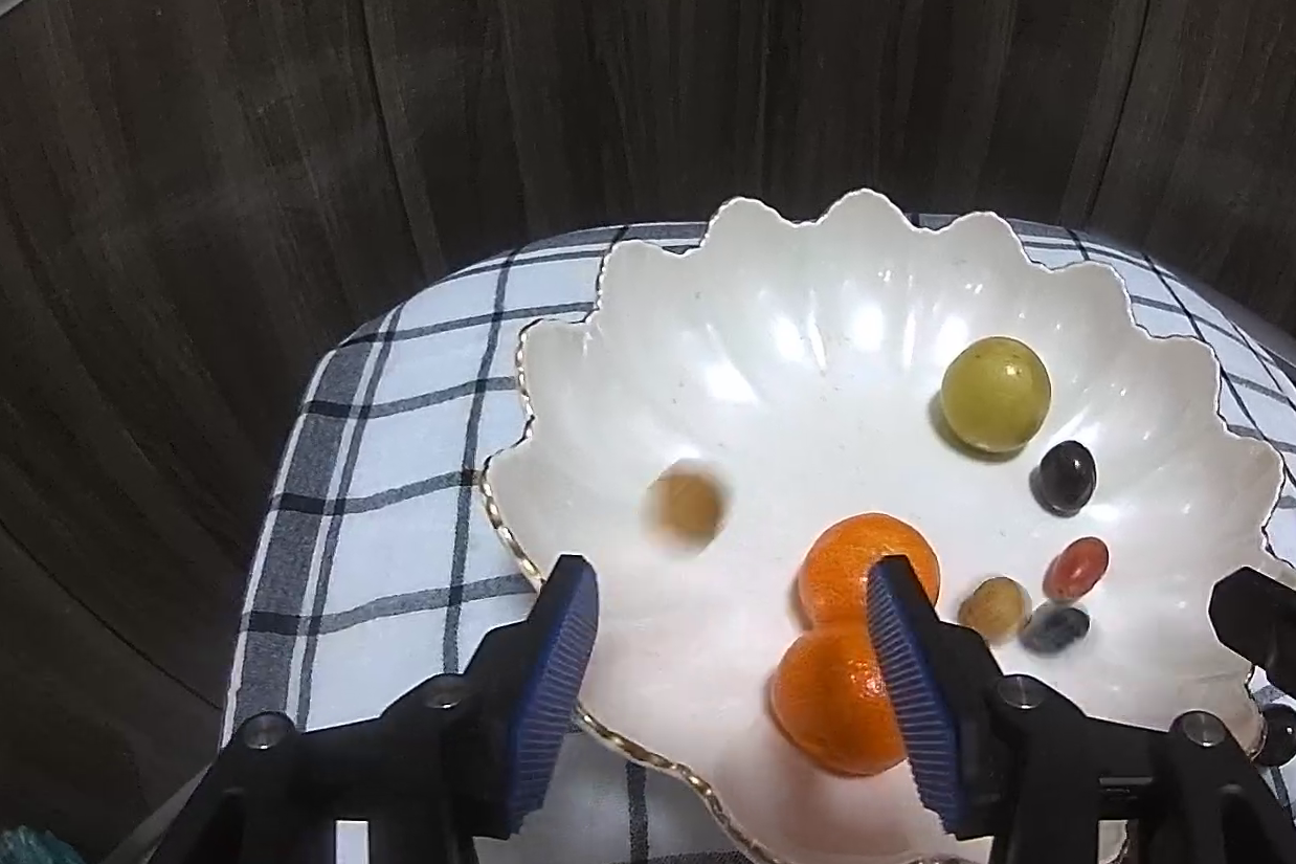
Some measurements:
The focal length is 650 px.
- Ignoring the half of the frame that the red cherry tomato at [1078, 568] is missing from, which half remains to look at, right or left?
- right
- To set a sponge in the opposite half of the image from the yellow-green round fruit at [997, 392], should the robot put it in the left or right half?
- left
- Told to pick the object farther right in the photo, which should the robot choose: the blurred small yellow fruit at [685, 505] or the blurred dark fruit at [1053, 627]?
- the blurred dark fruit
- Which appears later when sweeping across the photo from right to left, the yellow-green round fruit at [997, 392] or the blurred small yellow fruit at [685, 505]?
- the blurred small yellow fruit
